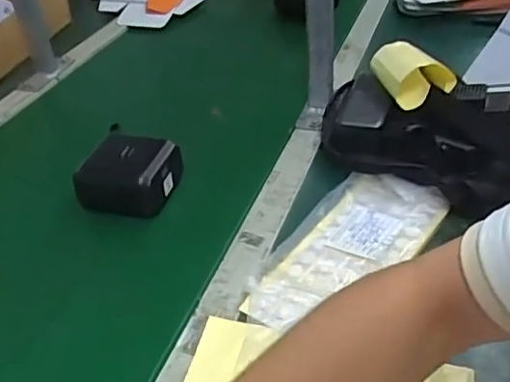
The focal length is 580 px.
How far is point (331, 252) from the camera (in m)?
0.53
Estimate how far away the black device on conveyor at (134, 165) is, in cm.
63.6
